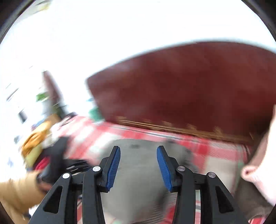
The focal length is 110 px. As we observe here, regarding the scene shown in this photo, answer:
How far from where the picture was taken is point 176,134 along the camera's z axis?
27.6cm

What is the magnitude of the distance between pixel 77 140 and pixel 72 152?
2.91 inches

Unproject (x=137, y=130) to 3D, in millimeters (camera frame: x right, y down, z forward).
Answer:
(-6, 34, 357)

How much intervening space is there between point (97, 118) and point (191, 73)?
0.478 meters

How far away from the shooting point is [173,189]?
0.201 feet

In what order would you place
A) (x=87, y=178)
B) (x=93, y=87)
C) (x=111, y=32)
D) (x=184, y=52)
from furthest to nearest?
(x=93, y=87) > (x=111, y=32) > (x=184, y=52) > (x=87, y=178)

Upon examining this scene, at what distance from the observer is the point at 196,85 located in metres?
0.176

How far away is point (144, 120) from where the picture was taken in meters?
0.329

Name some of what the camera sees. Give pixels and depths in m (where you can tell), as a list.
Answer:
- tan sleeve (14, 195)
- bedcover (224, 155): 0.162 m
- headboard (189, 86): 0.186 m
- grey shirt (138, 189)

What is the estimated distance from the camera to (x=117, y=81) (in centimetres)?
29.4

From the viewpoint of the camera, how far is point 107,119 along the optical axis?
0.470 m

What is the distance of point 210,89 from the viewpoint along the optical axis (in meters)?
0.162

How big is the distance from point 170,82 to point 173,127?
0.407 ft

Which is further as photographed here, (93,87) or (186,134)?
(93,87)

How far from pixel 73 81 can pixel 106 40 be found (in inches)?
14.00

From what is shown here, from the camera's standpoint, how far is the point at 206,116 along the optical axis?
0.657ft

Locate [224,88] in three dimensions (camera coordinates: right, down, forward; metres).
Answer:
(0.157, -0.058, 0.143)

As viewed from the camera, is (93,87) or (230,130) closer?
(230,130)
